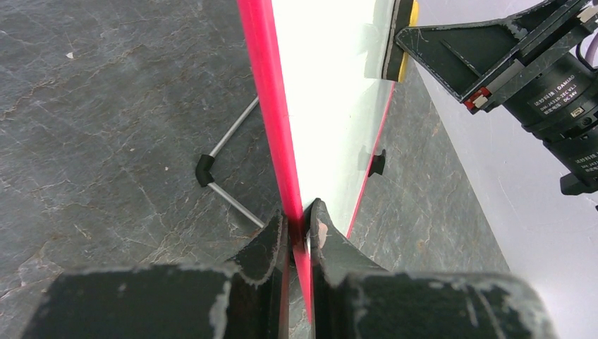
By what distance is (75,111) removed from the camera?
19.6 centimetres

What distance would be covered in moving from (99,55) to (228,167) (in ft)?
0.400

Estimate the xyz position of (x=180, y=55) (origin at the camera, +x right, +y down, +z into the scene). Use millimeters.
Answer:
(-105, -98, 258)

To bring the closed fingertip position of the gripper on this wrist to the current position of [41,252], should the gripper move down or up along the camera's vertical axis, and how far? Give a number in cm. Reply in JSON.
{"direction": "down", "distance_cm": 2.7}

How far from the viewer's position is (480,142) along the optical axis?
0.592 metres

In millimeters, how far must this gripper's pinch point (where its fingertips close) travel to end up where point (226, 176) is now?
123

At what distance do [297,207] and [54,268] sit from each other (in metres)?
0.152

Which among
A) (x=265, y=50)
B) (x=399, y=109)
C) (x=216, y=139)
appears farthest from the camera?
(x=399, y=109)

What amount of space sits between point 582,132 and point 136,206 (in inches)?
12.92

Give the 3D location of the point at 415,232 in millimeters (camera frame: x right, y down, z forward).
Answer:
(153, 85, 416)

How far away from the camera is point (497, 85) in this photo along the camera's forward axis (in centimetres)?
24.2

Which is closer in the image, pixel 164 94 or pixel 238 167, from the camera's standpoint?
pixel 164 94

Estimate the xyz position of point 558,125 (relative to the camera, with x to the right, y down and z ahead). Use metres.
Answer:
(0.198, -0.035, 0.234)

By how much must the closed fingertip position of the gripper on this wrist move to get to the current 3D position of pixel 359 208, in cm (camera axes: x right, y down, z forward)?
(6.6, 2.6, 20.4)

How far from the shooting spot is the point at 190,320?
3.2cm

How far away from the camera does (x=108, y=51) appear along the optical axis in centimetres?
22.0

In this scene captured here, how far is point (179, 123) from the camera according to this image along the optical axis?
240mm

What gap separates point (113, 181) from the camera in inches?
7.86

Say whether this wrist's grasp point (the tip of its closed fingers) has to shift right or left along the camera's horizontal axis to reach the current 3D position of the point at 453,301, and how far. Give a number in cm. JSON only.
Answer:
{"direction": "right", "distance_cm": 1.8}

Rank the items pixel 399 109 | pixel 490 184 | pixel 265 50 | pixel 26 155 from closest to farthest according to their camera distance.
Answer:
pixel 265 50
pixel 26 155
pixel 399 109
pixel 490 184

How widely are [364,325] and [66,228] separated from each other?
8.14 inches

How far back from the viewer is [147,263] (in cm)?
19.9

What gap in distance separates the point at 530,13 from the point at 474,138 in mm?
417

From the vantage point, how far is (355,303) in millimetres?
33

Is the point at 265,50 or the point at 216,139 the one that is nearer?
the point at 265,50

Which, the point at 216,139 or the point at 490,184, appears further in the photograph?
the point at 490,184

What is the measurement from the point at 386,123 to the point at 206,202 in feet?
0.999
